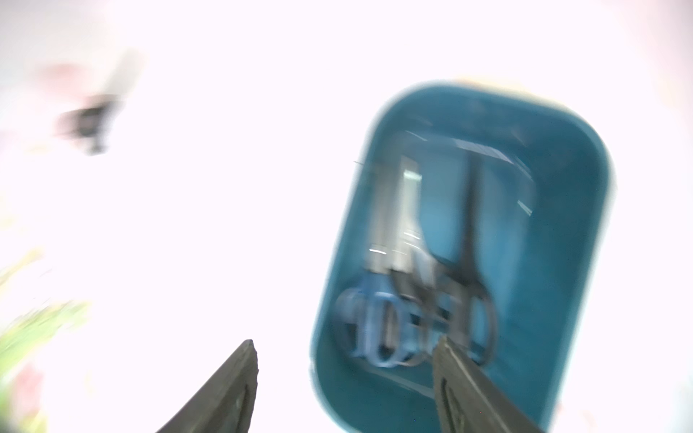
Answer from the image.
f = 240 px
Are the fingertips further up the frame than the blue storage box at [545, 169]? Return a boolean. false
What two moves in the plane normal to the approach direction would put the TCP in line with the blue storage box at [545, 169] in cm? right: 16.8, then up: 2.7
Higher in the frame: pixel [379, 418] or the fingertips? the fingertips
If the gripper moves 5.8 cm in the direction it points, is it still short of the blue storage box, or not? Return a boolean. true
